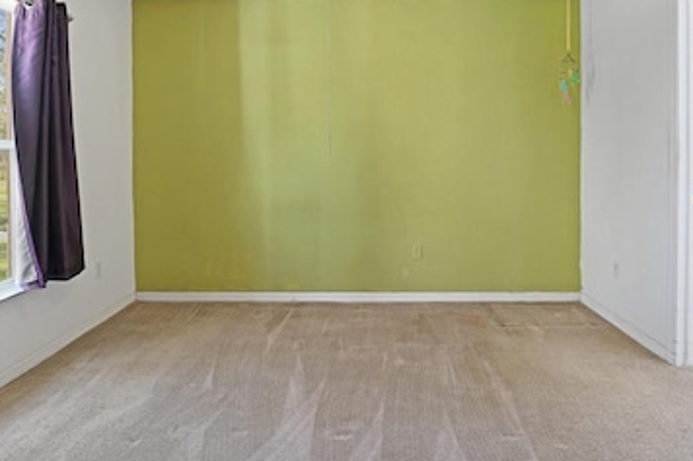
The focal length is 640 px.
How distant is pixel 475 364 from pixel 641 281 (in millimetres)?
1251

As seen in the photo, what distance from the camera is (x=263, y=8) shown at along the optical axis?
4.88 metres

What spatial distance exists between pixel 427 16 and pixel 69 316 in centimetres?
333

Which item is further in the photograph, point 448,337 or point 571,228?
point 571,228

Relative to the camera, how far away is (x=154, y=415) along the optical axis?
303 cm

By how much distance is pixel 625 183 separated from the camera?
13.7 feet

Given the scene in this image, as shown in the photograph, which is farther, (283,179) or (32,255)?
(283,179)

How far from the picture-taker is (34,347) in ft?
12.2

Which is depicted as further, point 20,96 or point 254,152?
point 254,152

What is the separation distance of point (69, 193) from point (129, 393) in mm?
1261

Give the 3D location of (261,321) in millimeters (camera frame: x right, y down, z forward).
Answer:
(-590, 625, 4586)

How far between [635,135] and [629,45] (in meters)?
0.59

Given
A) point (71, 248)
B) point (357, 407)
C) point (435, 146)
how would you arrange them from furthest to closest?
point (435, 146), point (71, 248), point (357, 407)

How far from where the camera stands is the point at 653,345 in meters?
3.85

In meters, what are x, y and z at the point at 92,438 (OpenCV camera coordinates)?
(-1.06, 0.86, 2.80)

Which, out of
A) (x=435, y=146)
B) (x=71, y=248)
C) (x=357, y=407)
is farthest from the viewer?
(x=435, y=146)

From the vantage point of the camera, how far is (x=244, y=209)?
511 cm

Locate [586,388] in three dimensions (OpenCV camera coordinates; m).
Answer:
(1.22, 0.78, 3.30)

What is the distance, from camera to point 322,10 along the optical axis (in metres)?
4.85

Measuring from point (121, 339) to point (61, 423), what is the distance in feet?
4.21

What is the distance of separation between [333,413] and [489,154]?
2.69 meters

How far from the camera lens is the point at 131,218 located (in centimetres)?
511

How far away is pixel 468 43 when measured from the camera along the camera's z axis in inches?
191
